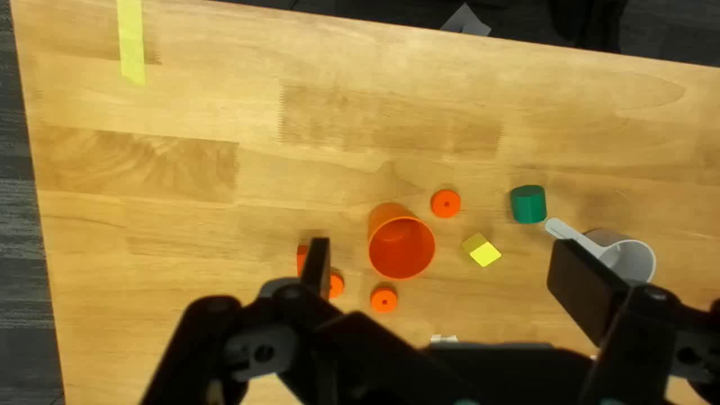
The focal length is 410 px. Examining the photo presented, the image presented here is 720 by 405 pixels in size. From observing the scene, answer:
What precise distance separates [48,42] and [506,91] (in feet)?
1.659

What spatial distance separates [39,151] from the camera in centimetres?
46.4

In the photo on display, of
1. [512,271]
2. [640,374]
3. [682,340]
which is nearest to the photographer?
[640,374]

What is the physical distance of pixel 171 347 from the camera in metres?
0.092

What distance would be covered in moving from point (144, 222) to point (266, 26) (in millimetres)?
274

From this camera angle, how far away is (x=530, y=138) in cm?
51.6

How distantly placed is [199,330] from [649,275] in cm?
59.2

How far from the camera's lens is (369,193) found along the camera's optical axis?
51.8 cm

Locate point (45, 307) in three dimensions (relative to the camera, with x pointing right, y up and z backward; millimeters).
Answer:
(-1031, -338, -1348)

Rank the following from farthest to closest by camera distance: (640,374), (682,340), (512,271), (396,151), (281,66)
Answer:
1. (512,271)
2. (396,151)
3. (281,66)
4. (682,340)
5. (640,374)

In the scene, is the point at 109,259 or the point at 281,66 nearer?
the point at 281,66

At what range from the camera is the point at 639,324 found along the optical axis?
94 mm

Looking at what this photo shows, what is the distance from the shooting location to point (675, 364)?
0.114m

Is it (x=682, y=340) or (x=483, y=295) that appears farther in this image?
(x=483, y=295)

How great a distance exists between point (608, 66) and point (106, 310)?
2.286 ft

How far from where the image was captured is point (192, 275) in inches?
20.84

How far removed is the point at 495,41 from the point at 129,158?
442 mm

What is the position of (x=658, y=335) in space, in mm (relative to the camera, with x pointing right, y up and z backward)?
(65, -29, -91)

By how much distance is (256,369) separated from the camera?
0.373 feet

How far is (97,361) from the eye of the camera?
55.6 centimetres

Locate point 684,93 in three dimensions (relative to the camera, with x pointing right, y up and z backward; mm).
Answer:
(403, 139, -517)

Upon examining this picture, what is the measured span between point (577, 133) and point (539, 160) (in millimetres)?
57

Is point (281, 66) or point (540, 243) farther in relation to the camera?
point (540, 243)
